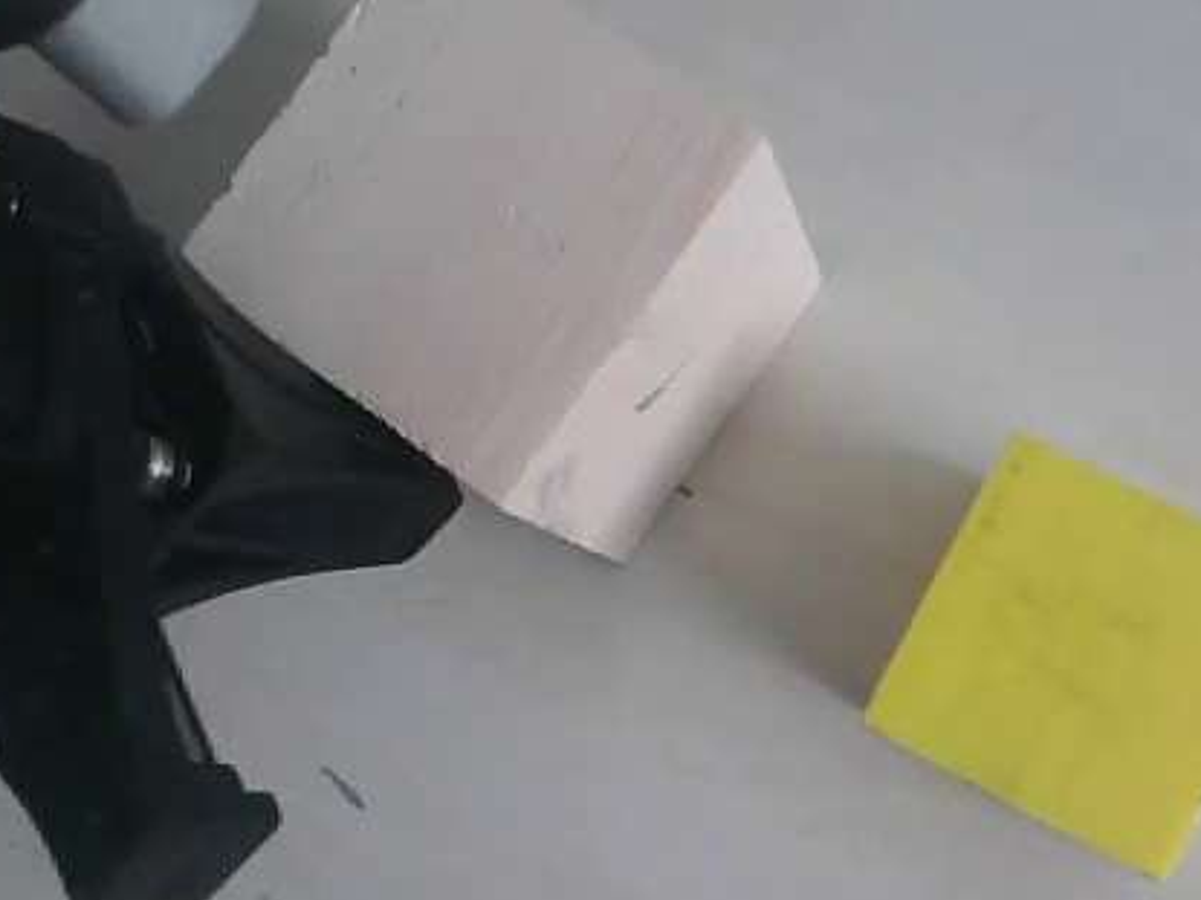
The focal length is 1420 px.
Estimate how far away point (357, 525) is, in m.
0.270
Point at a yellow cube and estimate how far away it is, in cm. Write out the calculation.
Pixel: (1095, 646)
Edges: (1013, 806), (1168, 505)
Span in the image = √((1168 - 1013)² + (806 - 505)²) = 339 px
Real span ≈ 6.0 cm
Depth = focal length · real span / span in the image = 1420 · 6.0 / 339 = 25.1 cm
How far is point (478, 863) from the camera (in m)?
0.332
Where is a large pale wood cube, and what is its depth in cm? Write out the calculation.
Pixel: (502, 227)
Edges: (304, 83), (737, 398)
Span in the image = √((737 - 304)² + (398 - 83)²) = 535 px
Real span ≈ 10.4 cm
Depth = focal length · real span / span in the image = 1420 · 10.4 / 535 = 27.6 cm
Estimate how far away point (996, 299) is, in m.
0.320
